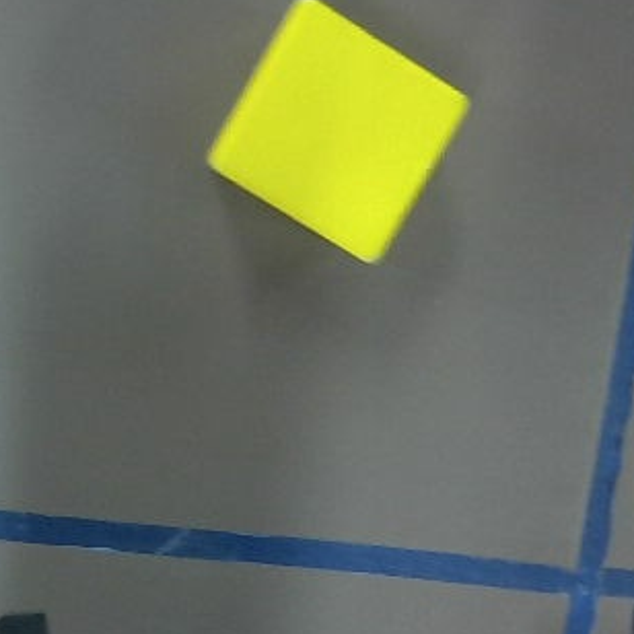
Operator: the yellow block seen at x=338, y=130 broader than 3 inches
Yes or no?
Robot: no
